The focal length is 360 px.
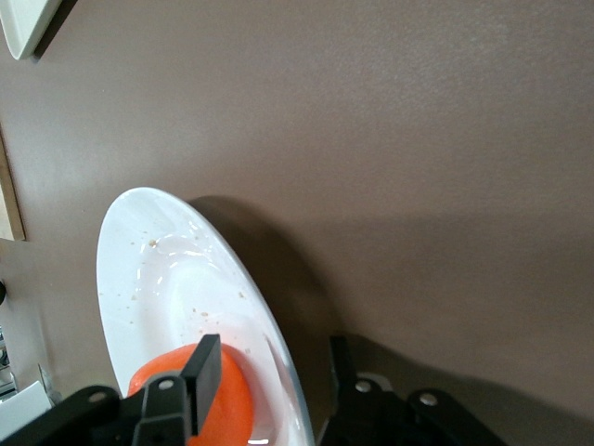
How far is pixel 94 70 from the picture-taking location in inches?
11.69

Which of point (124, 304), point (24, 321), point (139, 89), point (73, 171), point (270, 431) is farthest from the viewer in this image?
point (24, 321)

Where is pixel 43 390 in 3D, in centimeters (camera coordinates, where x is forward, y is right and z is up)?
(72.6, -52.2, -33.9)

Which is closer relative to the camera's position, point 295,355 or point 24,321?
point 295,355

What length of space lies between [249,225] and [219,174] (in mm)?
36

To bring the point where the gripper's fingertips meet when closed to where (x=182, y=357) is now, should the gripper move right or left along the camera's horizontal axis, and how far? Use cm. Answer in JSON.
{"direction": "left", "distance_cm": 5.5}

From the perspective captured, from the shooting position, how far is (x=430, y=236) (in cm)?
12.9

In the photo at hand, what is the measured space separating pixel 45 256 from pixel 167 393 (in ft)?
1.836

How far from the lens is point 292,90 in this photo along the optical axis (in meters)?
0.159

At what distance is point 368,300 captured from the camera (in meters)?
0.152

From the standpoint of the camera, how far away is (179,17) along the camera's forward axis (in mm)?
205

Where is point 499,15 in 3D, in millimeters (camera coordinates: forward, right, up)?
(102, 58, 60)

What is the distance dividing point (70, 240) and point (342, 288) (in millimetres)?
408

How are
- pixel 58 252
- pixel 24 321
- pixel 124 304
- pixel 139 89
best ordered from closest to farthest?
pixel 139 89 < pixel 124 304 < pixel 58 252 < pixel 24 321

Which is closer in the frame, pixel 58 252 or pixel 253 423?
pixel 253 423

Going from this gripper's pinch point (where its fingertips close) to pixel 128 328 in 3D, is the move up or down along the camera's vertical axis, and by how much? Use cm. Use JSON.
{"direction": "down", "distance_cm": 2.3}

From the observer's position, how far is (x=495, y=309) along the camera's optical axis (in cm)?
11.8

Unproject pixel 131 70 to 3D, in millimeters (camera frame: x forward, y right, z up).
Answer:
(254, -120, 110)

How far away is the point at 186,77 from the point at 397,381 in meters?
0.197

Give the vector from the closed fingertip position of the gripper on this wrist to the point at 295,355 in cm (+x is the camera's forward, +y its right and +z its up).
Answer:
(2.6, 0.9, -1.0)

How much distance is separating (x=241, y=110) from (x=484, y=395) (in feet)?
0.533

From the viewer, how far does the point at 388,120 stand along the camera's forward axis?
0.131 meters

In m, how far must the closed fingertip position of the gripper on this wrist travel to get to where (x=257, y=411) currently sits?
0.067

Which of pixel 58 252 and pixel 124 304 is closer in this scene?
pixel 124 304

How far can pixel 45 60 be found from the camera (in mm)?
375

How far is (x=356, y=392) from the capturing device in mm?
112

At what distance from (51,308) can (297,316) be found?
0.584 metres
